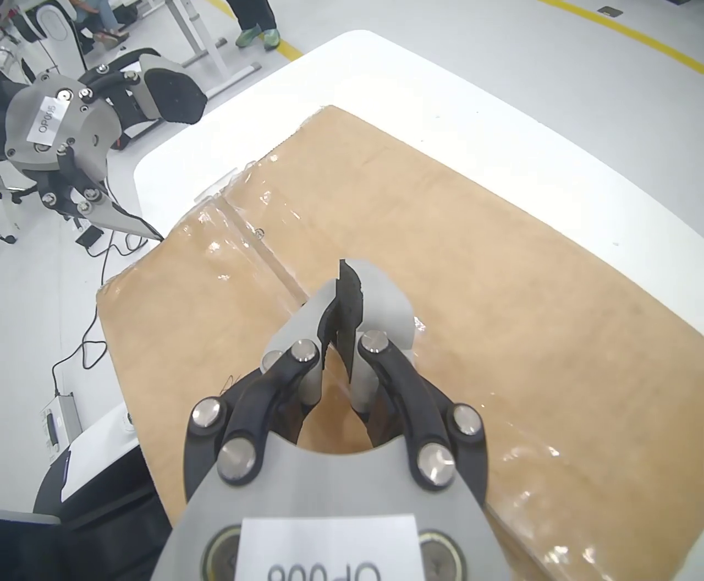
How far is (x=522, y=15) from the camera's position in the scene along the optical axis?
4.679 ft

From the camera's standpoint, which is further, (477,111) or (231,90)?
(231,90)

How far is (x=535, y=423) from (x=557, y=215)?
0.937 feet

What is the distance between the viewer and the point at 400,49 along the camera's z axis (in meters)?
0.480

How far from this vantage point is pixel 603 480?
0.089m

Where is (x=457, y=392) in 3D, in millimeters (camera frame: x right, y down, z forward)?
(48, 49, 108)

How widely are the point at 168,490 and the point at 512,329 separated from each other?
0.183 m

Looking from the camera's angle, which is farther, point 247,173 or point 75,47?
point 75,47

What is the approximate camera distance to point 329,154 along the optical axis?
183 mm

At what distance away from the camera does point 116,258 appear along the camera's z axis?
128.2 centimetres

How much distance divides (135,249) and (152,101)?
1399 millimetres

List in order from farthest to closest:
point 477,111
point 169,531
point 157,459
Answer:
point 169,531, point 477,111, point 157,459

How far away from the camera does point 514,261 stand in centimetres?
12.2

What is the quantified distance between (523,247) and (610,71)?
1908 mm

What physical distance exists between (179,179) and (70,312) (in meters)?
1.322

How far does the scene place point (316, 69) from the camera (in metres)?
0.512

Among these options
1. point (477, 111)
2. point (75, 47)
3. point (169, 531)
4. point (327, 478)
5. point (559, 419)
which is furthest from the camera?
point (75, 47)

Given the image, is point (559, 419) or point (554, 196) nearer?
point (559, 419)

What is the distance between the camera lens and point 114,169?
161.7cm

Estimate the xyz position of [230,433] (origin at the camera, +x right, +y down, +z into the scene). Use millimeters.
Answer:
(-27, 37, 60)

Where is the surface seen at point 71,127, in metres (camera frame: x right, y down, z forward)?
(-0.193, -0.106, 0.169)

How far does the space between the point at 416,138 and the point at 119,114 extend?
1.142 ft

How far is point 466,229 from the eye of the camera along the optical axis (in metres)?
0.136
